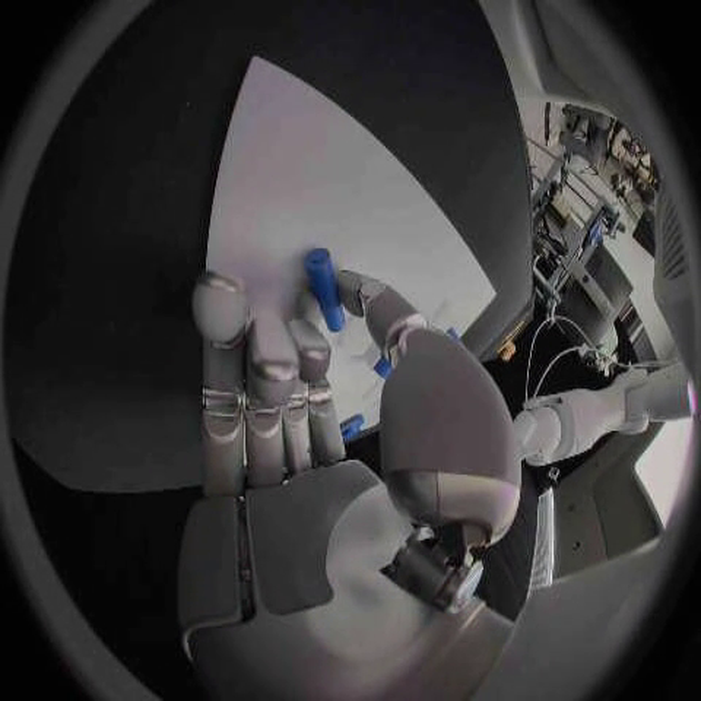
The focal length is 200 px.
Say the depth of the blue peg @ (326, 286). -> 0.115 metres.
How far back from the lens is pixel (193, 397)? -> 0.145 metres.
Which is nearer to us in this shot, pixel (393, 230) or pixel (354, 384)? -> Pixel (393, 230).
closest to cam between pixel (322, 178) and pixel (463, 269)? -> Pixel (322, 178).
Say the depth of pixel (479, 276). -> 0.210 metres.
